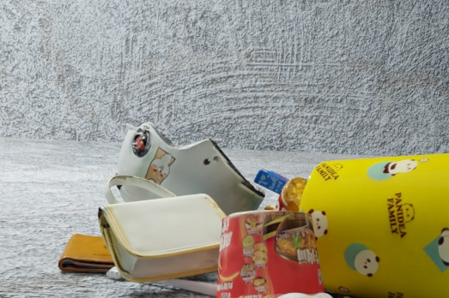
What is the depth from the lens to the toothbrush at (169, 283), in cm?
105.0
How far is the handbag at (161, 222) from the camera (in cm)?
107.6
